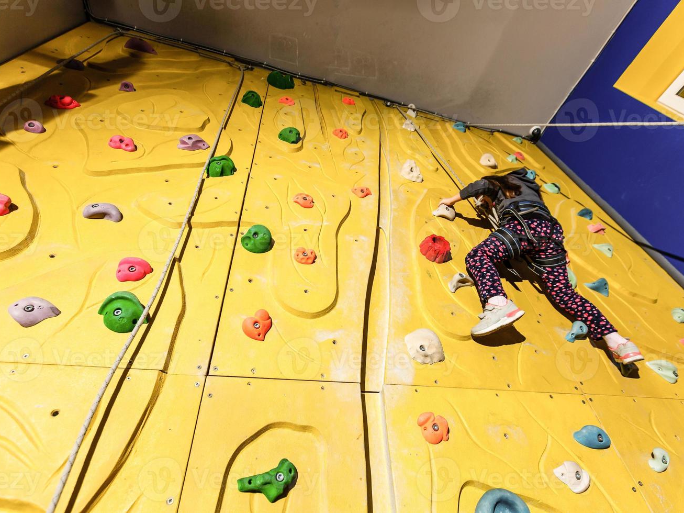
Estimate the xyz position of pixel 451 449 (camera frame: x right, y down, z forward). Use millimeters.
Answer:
(412, 730, 1464)

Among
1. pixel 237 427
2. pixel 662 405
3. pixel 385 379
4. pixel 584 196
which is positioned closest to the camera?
pixel 237 427

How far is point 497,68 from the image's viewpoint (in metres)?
3.45

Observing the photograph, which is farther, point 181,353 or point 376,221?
point 376,221

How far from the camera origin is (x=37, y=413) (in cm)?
121

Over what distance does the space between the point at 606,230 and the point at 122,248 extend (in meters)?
3.26

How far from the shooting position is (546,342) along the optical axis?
1.97 metres

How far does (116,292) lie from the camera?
4.93 feet

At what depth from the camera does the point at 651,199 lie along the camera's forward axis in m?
2.94

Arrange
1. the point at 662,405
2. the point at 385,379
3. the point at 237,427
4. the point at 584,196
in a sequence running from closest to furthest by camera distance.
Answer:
the point at 237,427
the point at 385,379
the point at 662,405
the point at 584,196

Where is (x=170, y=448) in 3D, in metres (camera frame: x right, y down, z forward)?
(-0.56, 0.63, 1.25)

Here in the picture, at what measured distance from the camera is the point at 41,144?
6.58 ft

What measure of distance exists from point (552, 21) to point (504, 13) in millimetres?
447

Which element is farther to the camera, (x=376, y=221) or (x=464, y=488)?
(x=376, y=221)

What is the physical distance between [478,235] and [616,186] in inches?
64.3

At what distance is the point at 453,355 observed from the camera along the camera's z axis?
176 centimetres

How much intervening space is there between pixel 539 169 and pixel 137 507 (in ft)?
12.2

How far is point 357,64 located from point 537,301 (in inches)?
96.8

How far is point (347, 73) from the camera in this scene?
11.2 ft

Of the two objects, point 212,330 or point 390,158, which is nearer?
point 212,330

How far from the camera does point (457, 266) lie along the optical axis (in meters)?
2.17

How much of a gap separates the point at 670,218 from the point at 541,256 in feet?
4.76

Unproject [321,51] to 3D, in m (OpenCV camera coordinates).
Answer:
(-0.18, -1.74, 3.28)
